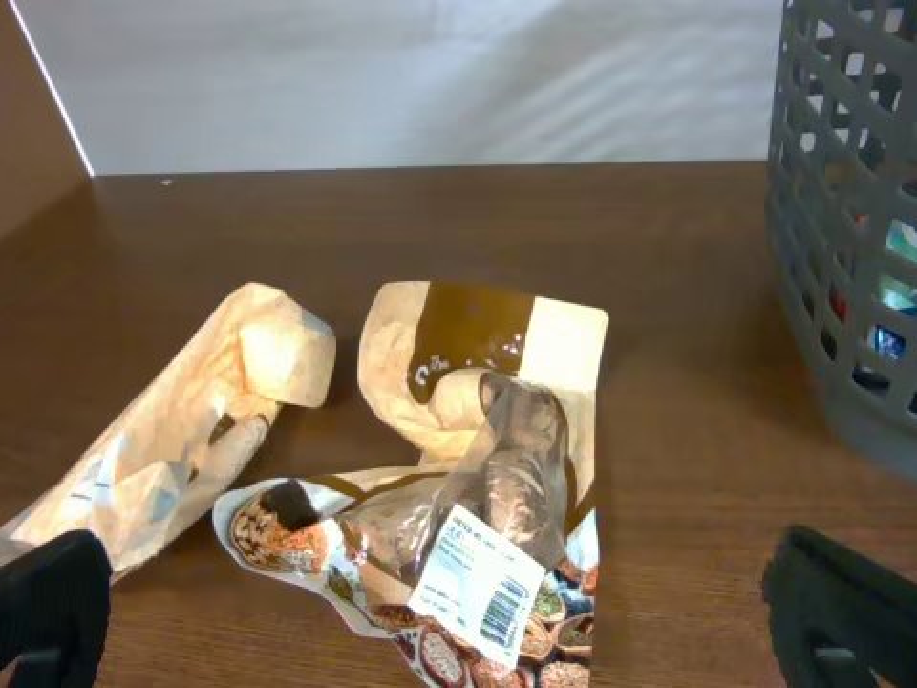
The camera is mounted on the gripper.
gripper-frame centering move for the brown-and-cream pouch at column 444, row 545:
0.01 metres left; 0.09 metres down
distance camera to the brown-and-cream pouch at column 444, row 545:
0.22 metres
